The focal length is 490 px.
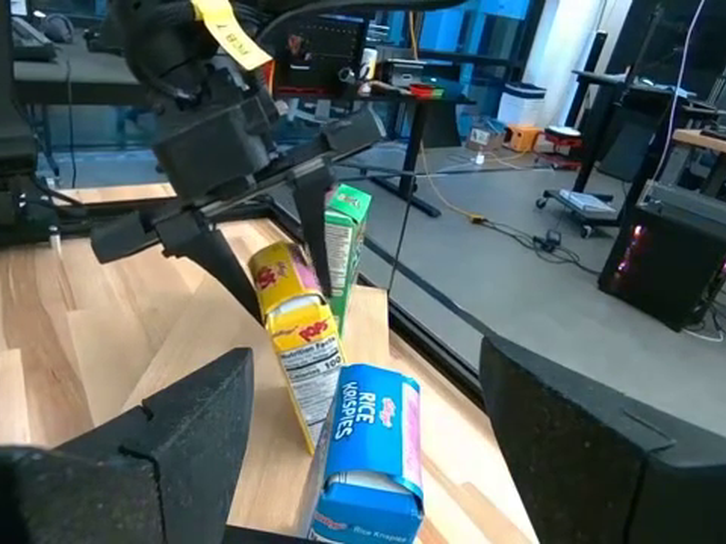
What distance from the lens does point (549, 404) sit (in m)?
0.080

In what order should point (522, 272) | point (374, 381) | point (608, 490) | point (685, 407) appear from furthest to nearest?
point (522, 272) → point (685, 407) → point (374, 381) → point (608, 490)

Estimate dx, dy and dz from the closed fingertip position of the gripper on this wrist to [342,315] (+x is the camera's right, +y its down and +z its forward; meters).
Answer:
(-0.021, 0.021, 0.338)

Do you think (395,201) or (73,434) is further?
(395,201)

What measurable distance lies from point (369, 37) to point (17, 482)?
3062 mm

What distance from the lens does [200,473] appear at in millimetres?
70

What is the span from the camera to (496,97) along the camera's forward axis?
5597 mm

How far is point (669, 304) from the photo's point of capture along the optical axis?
2.579 metres

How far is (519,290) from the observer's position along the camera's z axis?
269.1 cm

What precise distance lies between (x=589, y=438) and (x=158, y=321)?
50.4cm

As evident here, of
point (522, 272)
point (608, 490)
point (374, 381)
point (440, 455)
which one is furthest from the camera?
point (522, 272)

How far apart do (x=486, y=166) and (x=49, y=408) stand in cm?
492.0

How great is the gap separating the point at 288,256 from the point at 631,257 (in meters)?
2.865

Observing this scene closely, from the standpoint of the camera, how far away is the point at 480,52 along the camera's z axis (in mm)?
5120

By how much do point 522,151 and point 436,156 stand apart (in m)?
1.330

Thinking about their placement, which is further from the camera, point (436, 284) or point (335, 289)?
point (436, 284)

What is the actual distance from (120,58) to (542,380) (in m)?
1.322

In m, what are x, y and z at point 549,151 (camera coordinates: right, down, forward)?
(2.075, -1.346, 5.668)

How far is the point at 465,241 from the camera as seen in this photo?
10.545 feet

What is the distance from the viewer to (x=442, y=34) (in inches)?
188.33

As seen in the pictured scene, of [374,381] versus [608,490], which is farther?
[374,381]

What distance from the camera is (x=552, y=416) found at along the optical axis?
79 mm

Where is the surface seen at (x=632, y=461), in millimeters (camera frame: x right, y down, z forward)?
(33, 23, 63)

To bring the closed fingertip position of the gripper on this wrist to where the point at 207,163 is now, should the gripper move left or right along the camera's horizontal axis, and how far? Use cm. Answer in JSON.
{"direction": "left", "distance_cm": 8.0}

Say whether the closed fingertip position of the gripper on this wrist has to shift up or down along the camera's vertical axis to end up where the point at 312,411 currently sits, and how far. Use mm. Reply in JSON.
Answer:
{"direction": "down", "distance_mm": 70}

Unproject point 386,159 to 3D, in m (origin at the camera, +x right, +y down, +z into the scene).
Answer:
(0.195, -0.981, 4.310)

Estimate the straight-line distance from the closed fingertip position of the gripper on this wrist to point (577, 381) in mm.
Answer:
42
